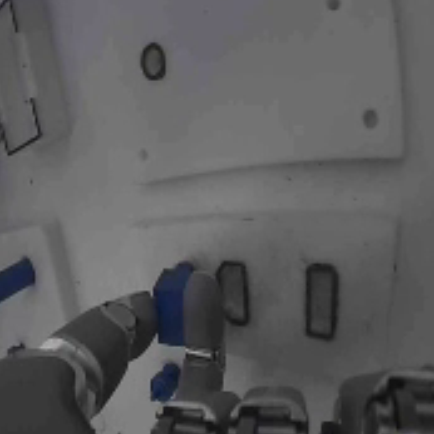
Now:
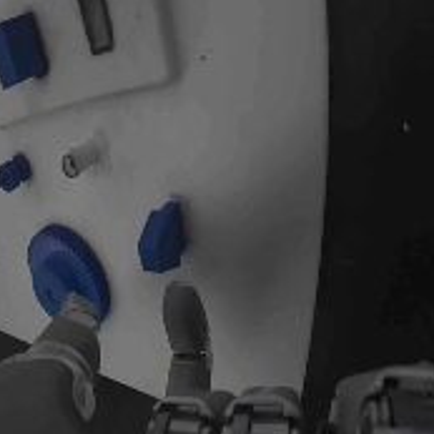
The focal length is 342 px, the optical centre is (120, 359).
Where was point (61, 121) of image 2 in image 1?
[237, 362]
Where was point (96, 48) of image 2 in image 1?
[310, 333]
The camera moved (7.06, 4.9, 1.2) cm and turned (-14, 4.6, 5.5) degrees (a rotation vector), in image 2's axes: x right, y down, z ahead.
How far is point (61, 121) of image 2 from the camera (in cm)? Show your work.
Match in image 1: (237, 362)
Lens distortion: too large to triangulate
Depth by eye: about 14.9 cm
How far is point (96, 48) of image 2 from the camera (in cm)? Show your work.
Match in image 1: (310, 333)
Lens distortion: too large to triangulate
Depth by eye: about 10.8 cm
